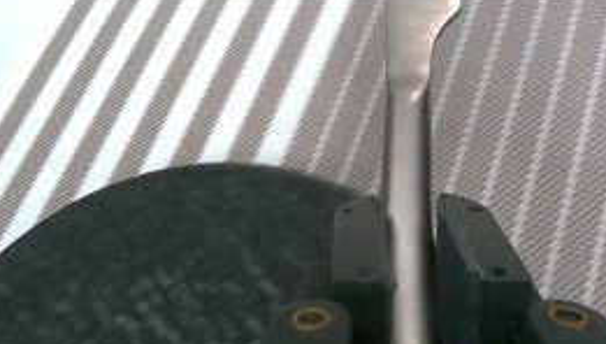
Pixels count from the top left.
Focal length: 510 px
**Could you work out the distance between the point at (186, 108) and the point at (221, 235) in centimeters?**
7.0 cm

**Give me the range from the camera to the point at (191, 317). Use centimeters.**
16.4 cm

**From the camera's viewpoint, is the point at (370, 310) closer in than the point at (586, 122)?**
yes

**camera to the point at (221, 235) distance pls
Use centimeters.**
16.9 cm

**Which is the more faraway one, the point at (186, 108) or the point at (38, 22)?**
the point at (38, 22)

